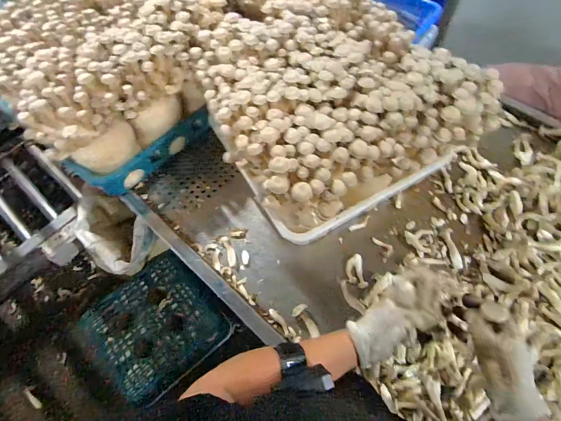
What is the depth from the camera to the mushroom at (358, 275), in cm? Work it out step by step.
Opposite edges: (354, 254), (362, 288)
Real size parallel to the image plane: about 7.5 cm
Size in pixels = sqrt((362 - 354)^2 + (288 - 254)^2) = 35 px
Focal length: about 330 px
Distance = focal length * real size / size in pixels = 330 * 7.5 / 35 = 70.7 cm
